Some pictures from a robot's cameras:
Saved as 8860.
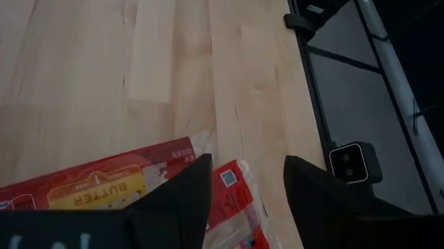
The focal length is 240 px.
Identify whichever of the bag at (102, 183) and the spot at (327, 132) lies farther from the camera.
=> The spot at (327, 132)
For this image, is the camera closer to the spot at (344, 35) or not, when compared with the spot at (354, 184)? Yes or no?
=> No
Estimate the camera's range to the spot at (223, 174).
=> 8.4 inches
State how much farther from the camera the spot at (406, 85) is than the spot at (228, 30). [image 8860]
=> 68.8 inches
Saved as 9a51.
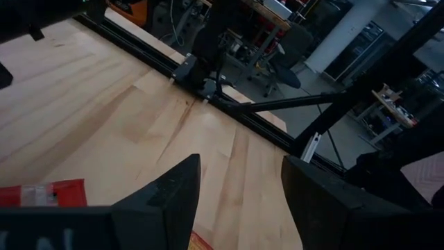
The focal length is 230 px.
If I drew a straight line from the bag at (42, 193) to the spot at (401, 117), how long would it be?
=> 215.6 inches
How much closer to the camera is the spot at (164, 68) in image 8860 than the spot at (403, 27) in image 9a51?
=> 182.9 inches
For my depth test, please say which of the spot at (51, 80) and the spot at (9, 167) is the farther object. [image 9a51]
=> The spot at (51, 80)
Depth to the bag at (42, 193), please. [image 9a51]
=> 10.3 inches
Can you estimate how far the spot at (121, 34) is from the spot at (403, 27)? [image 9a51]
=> 249.8 inches
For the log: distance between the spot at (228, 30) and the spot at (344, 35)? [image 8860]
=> 85.1 inches
